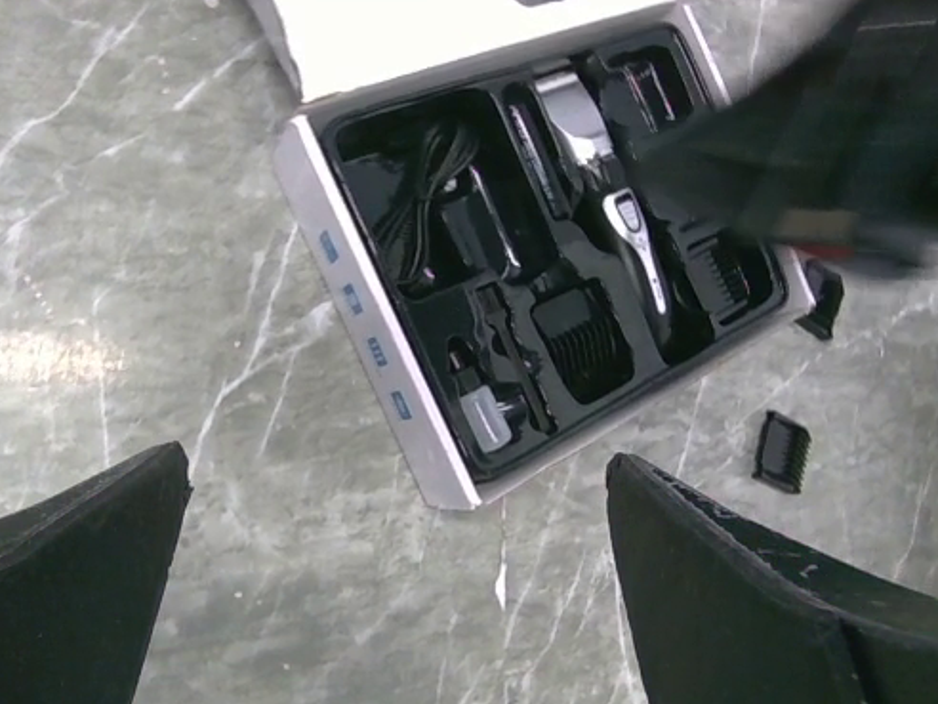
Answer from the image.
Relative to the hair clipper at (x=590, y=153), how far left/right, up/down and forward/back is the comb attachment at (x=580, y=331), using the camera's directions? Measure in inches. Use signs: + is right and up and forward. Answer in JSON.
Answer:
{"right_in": -0.4, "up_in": -4.1, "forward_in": -0.8}
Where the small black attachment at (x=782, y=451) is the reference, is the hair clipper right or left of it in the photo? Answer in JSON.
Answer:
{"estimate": "left"}
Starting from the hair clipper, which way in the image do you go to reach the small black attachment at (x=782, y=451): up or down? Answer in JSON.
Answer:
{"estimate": "down"}
